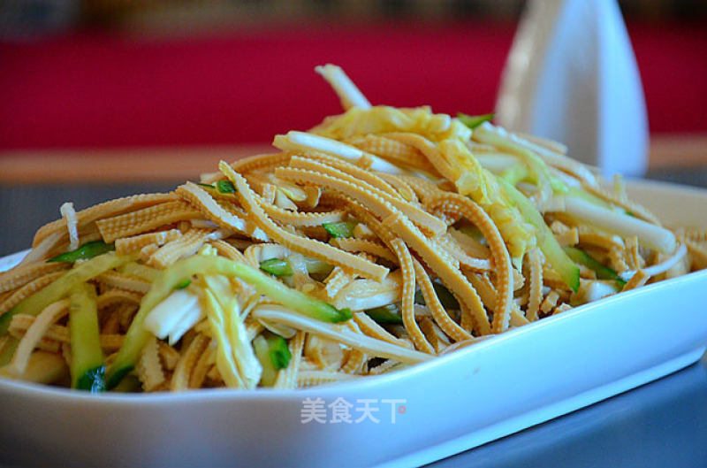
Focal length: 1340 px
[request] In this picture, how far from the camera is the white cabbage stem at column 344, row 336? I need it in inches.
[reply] 14.9 in
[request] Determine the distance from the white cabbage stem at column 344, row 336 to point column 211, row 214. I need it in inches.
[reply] 2.2 in
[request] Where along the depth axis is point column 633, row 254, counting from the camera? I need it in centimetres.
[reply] 47.1 cm
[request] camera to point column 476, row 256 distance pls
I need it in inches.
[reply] 16.8 in
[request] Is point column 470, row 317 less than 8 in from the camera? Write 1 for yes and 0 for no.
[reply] 0
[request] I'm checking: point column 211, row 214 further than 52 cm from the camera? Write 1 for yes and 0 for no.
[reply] 0
